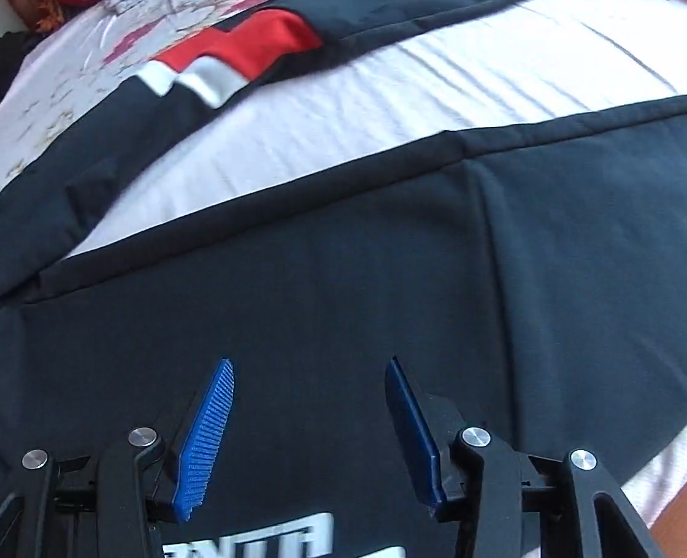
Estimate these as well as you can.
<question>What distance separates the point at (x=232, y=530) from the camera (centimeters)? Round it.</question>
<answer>13 cm</answer>
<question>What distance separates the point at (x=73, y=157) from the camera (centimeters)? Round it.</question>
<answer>24 cm</answer>
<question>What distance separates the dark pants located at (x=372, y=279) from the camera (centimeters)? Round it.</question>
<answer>17 cm</answer>
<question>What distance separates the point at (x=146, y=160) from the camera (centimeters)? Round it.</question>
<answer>25 cm</answer>
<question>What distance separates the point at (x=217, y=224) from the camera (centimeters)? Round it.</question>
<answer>21 cm</answer>
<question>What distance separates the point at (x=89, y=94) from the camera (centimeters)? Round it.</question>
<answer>37 cm</answer>
